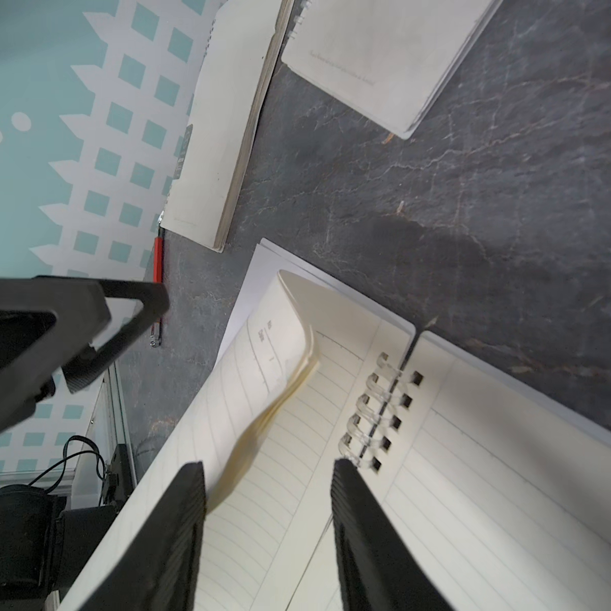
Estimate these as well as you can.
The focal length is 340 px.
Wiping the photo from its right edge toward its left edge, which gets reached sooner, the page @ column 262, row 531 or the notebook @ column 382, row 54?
The notebook
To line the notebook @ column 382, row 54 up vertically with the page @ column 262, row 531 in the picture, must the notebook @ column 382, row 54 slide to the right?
No
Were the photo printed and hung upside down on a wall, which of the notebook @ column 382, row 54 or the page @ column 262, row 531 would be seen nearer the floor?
The notebook
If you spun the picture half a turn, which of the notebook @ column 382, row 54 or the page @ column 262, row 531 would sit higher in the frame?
The page
